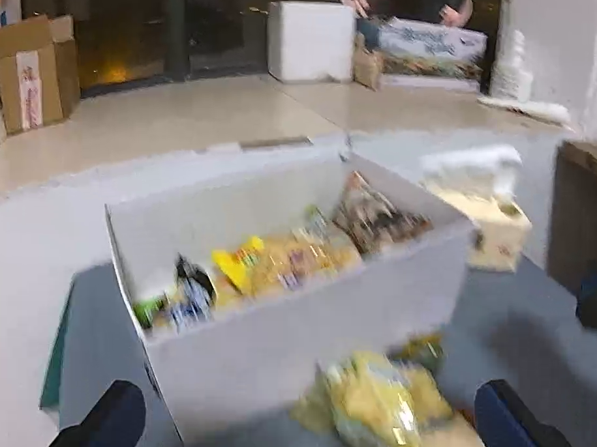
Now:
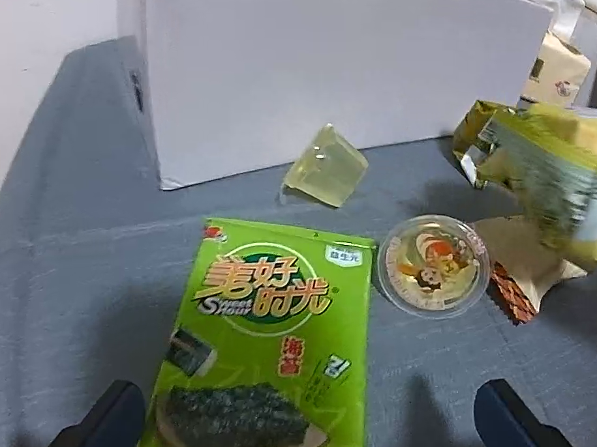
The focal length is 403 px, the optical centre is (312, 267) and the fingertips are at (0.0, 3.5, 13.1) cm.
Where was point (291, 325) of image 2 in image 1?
out of view
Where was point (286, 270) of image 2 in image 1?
out of view
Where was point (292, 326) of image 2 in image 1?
out of view
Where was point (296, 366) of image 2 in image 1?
out of view
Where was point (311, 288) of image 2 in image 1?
out of view
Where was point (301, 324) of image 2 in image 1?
out of view
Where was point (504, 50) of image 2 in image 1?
[429, 282]
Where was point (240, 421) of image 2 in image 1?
out of view
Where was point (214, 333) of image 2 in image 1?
out of view
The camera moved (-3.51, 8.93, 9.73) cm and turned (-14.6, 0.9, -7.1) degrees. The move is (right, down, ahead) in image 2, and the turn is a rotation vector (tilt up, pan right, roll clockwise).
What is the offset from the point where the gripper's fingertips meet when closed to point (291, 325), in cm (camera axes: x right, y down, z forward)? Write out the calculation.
In image 1: out of view, so can't triangulate
Depth by eye ≈ 14.6 cm
Right of the camera = (x - centre x) * depth / focal length = (291 - 312) * 14.6 / 403 = -0.8 cm
Down from the camera = (y - centre y) * depth / focal length = (325 - 267) * 14.6 / 403 = 2.1 cm
From the fingertips = (right, down, depth) - fingertips = (-0.8, 2.1, 14.6) - (0.0, 3.5, 13.1) = (-0.8, -1.4, 1.5) cm
Between the fingers? no
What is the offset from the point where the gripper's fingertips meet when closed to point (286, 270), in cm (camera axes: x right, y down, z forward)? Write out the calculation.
In image 1: out of view, so can't triangulate
Depth by eye ≈ 16.1 cm
Right of the camera = (x - centre x) * depth / focal length = (286 - 312) * 16.1 / 403 = -1.0 cm
Down from the camera = (y - centre y) * depth / focal length = (270 - 267) * 16.1 / 403 = 0.1 cm
From the fingertips = (right, down, depth) - fingertips = (-1.0, 0.1, 16.1) - (0.0, 3.5, 13.1) = (-1.0, -3.4, 3.0) cm
Between the fingers? no
